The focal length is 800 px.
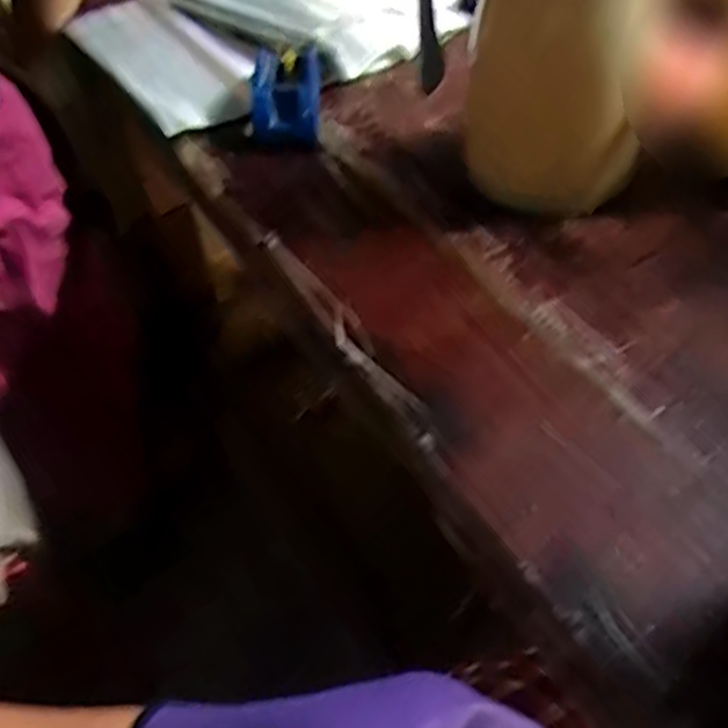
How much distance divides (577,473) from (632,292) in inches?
6.43

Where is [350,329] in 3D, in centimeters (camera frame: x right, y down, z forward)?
(-0.9, -2.4, 54.9)

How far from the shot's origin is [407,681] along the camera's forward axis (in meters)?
0.29

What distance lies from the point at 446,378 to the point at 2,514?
46.4cm

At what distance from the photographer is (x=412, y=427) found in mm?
501

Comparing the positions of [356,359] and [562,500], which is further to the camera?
[356,359]

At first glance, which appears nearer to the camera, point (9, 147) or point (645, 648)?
point (645, 648)

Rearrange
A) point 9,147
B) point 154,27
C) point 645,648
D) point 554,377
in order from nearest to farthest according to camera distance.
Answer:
1. point 645,648
2. point 554,377
3. point 9,147
4. point 154,27

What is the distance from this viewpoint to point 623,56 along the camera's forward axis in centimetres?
56.2

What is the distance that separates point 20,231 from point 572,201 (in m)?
0.47

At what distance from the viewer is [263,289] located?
1.46m

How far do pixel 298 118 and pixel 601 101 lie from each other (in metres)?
0.26

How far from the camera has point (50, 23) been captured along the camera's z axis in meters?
0.78

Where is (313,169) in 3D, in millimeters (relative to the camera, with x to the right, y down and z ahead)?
(-45, -173, 711)

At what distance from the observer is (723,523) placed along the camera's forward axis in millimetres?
444

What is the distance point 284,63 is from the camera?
743mm

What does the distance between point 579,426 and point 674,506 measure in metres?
0.07

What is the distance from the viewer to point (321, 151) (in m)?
0.71

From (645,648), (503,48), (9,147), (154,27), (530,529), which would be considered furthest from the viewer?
(154,27)

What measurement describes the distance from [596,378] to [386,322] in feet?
0.47

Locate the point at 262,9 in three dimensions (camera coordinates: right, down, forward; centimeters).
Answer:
(-10.7, -37.5, 84.4)

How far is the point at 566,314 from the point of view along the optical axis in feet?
1.83
